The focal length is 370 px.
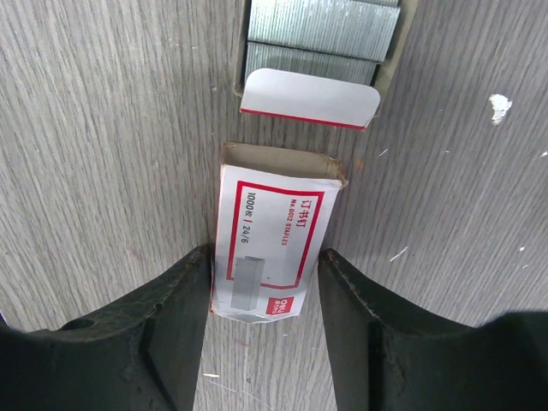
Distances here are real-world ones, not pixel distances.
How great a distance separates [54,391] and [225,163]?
0.08 meters

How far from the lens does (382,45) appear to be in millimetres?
92

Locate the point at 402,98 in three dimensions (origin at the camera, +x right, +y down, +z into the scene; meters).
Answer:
(0.039, -0.033, 0.114)

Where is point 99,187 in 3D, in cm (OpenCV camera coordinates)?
(-6.1, -0.7, 13.0)

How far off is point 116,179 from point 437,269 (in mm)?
133

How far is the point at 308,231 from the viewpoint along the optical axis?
0.399ft

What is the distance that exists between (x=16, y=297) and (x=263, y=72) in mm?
151

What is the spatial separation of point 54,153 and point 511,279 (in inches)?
7.43

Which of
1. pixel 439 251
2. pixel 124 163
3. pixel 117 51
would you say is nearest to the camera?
pixel 117 51

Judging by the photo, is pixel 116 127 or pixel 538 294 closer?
pixel 116 127

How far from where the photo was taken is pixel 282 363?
0.20 metres

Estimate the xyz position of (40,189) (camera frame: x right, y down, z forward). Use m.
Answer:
(-0.083, -0.006, 0.130)

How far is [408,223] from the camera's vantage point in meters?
0.14

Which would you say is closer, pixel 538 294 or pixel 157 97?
pixel 157 97

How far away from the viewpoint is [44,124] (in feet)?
0.38

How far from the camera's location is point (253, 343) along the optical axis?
18.7 centimetres

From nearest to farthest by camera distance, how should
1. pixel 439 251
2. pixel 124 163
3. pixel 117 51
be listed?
1. pixel 117 51
2. pixel 124 163
3. pixel 439 251

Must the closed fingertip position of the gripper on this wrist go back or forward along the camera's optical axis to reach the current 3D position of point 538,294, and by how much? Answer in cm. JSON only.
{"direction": "forward", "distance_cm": 1.9}

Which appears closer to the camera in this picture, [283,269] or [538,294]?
[283,269]

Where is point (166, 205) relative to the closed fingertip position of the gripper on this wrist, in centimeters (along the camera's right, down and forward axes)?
(-3.5, -2.0, -1.4)

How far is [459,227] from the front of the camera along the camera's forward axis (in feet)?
0.47

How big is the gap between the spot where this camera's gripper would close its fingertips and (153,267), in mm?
47

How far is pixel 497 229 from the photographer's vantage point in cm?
14.5

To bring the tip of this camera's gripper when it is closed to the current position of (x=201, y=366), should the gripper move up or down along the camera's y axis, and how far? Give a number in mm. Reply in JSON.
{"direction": "down", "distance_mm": 67}

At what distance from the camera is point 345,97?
0.323 feet

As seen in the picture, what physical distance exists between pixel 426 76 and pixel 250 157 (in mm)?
58

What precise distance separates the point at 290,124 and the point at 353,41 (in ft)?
0.11
